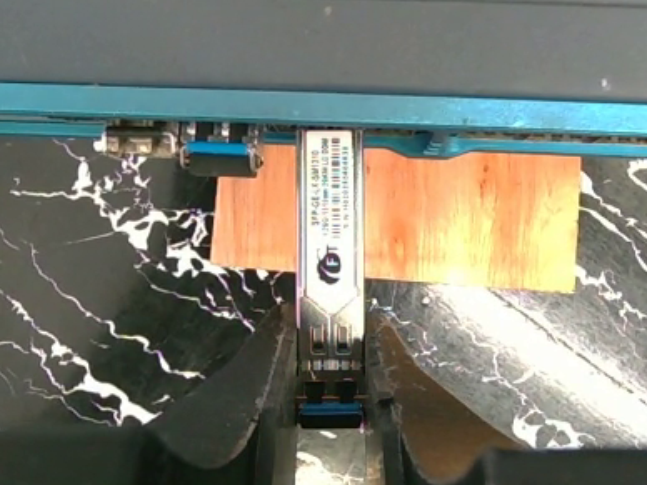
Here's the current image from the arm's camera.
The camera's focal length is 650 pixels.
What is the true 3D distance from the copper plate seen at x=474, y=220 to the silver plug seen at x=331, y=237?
28.1cm
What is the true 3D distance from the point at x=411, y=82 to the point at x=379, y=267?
29.0cm
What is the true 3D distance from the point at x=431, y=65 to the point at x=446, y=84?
0.4cm
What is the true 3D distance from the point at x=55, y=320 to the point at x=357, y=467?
21.0cm
